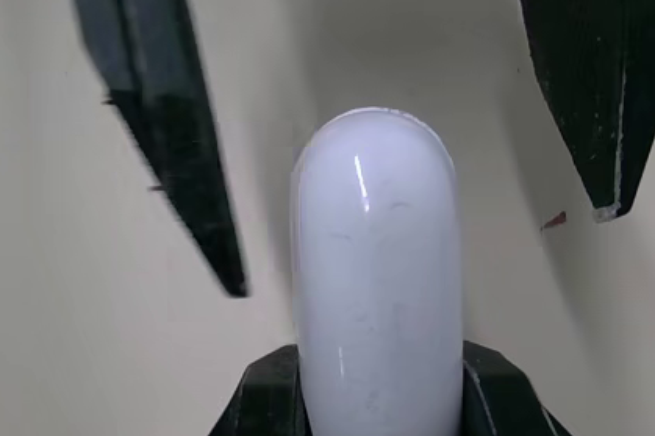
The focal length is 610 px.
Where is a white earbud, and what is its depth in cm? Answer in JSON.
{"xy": [377, 316], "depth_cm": 6.8}
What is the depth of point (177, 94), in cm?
8.1
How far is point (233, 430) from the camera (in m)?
0.07
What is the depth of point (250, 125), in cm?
17.6
